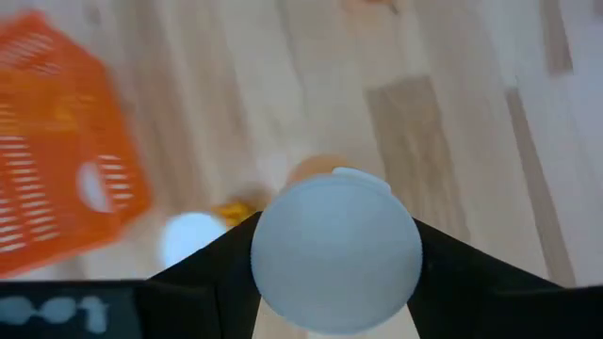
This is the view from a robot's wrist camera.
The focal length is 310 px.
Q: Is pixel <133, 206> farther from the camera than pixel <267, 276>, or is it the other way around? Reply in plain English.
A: pixel <133, 206>
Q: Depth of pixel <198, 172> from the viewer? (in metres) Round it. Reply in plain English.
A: 0.24 meters from the camera.
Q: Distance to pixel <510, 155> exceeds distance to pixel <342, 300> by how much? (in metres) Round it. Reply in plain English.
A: Roughly 0.13 meters.
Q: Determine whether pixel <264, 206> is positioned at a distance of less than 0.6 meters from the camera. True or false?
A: true
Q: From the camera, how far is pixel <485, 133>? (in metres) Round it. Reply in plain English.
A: Depth: 0.21 meters.
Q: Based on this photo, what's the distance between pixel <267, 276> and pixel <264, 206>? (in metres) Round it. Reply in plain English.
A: Around 0.15 meters, point to point.
